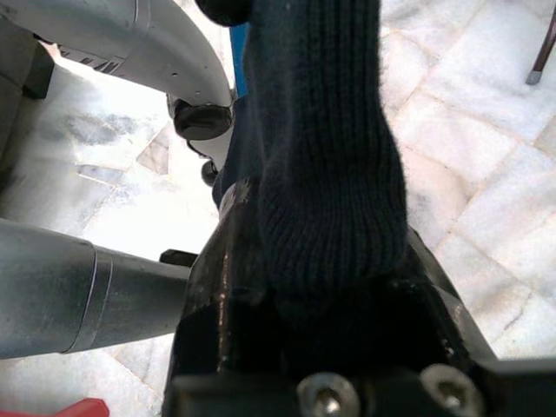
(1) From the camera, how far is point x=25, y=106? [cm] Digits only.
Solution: 97.1
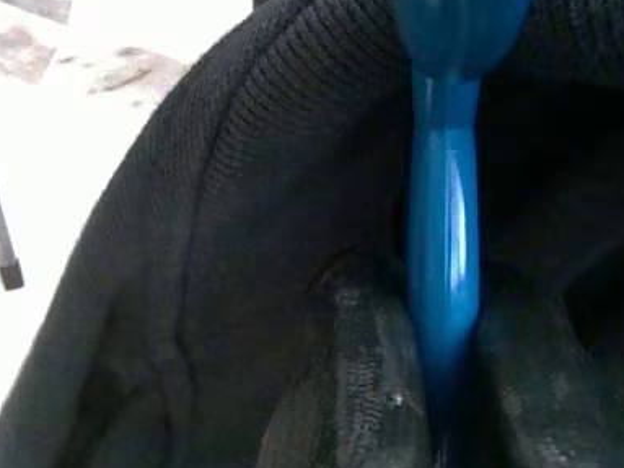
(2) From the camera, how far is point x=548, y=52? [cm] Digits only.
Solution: 6.6
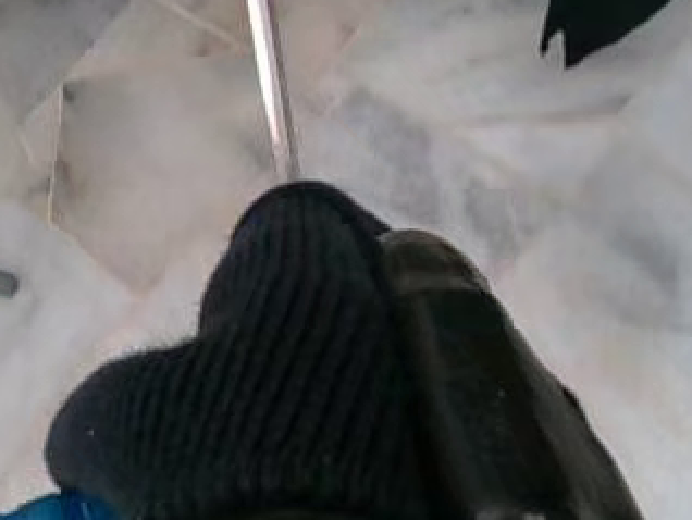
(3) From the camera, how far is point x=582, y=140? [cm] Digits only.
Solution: 88.1
